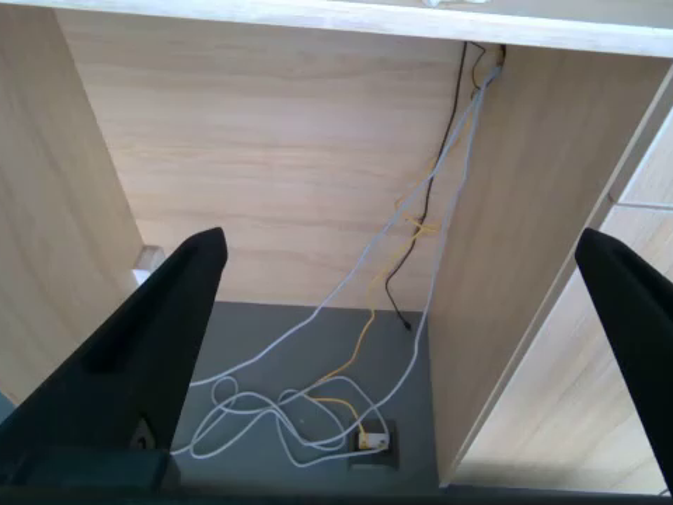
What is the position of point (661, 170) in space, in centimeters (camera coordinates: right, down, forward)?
(25.9, -6.5, 35.9)

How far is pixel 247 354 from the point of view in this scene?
118.5 centimetres

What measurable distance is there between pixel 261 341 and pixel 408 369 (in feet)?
1.233

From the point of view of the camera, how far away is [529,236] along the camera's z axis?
581mm

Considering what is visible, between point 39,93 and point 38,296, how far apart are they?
0.327 metres

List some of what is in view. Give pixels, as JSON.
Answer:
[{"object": "cables", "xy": [352, 358]}]

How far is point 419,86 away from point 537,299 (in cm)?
46.1

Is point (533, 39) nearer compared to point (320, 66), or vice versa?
point (533, 39)

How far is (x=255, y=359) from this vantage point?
3.852ft

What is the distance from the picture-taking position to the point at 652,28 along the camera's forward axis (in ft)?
0.950

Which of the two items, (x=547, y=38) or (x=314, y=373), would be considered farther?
(x=314, y=373)

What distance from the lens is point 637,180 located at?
1.207 ft

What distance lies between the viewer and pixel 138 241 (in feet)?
3.711

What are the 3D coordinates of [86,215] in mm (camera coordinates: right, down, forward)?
(-465, -68, 922)

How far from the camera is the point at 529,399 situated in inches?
25.00

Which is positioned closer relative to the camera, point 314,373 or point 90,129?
point 90,129

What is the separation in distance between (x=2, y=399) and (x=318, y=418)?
0.715m

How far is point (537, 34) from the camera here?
298 millimetres
